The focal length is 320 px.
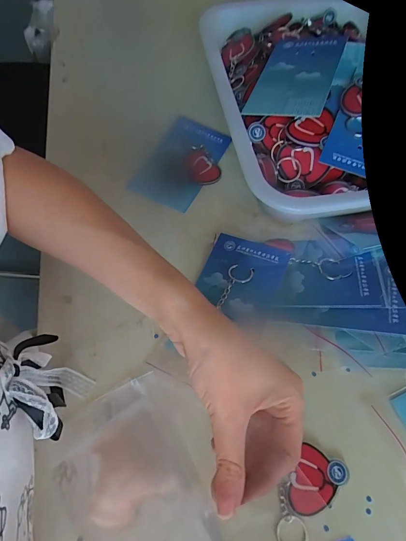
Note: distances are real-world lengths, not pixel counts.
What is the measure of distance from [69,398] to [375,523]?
0.885 feet

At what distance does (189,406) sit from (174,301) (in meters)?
0.125

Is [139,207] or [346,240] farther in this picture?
[139,207]

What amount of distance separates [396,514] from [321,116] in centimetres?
35.0

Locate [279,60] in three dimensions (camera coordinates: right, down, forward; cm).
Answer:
(8.5, -23.5, 36.1)

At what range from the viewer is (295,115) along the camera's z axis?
1.030 feet

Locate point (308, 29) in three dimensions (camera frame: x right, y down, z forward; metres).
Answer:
(0.128, -0.293, 0.393)

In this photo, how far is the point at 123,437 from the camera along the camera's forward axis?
274mm

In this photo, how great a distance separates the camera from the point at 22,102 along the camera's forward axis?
687 millimetres

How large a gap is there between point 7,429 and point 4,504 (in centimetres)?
4.0

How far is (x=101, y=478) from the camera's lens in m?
0.261

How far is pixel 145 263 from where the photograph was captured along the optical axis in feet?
0.731

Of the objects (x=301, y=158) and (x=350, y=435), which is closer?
(x=350, y=435)

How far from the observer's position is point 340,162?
301mm

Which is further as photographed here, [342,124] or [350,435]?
[342,124]

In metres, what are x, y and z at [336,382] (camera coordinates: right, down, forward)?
(0.124, 0.104, 0.302)

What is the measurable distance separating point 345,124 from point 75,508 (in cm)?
40.8

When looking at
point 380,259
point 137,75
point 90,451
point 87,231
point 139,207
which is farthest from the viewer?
point 137,75

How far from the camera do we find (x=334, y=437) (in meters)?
0.284

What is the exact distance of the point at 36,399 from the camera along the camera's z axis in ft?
0.616

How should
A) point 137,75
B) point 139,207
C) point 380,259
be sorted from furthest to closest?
1. point 137,75
2. point 139,207
3. point 380,259

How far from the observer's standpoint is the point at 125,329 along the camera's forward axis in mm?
315
